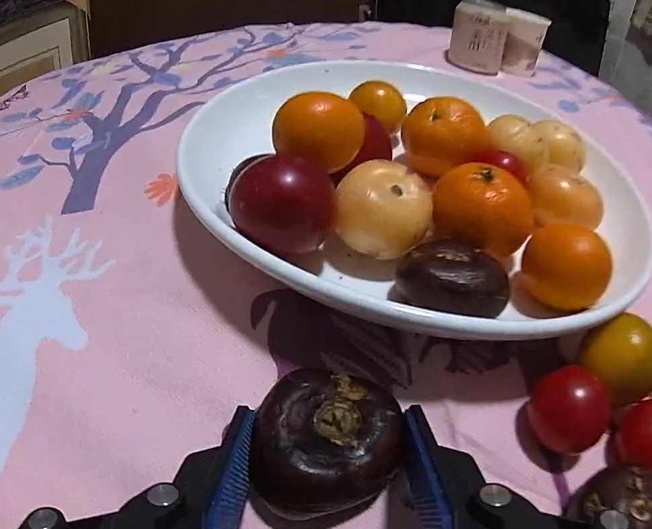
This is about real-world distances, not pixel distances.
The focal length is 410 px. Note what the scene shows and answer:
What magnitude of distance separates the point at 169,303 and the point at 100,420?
57mm

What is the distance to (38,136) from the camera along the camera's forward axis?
291mm

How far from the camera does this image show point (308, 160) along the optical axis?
0.517ft

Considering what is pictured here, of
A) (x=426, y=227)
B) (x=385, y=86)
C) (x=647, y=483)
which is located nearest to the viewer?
(x=647, y=483)

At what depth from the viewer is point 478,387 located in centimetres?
13.7

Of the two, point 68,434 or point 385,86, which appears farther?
point 385,86

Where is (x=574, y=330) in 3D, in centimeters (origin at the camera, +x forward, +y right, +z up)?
(11.7, 8.2, -2.0)

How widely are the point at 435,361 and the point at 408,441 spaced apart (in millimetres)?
43

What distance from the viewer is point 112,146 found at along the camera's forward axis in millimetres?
263

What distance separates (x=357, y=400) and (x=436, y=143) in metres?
0.14

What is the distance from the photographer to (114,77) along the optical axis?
390mm

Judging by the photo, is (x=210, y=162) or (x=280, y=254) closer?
(x=280, y=254)

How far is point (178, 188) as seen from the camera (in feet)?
0.71

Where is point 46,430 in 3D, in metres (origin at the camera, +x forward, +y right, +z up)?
(0.114, -0.101, -0.056)

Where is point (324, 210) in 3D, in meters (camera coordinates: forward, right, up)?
(0.143, -0.001, 0.019)

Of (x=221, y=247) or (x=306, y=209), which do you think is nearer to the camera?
(x=306, y=209)

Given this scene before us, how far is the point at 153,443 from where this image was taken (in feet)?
0.39

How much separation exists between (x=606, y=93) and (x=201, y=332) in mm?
569

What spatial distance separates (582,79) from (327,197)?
547 millimetres

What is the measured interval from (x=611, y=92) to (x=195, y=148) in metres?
0.54

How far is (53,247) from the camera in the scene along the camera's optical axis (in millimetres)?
185

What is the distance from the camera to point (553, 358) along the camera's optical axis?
0.483 feet

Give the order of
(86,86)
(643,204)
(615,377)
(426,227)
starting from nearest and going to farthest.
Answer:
(615,377) < (426,227) < (643,204) < (86,86)
